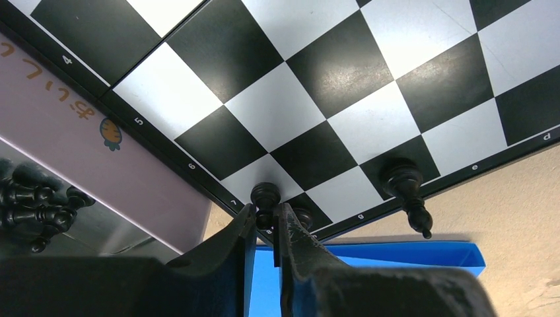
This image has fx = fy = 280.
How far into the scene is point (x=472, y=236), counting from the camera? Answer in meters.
0.204 meters.
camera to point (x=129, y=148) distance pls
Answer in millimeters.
128 millimeters.
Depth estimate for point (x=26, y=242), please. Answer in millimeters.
174 millimeters.
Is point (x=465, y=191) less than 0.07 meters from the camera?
No.
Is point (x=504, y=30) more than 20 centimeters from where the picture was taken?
No.
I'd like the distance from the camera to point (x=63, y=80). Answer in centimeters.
11.3 centimeters.
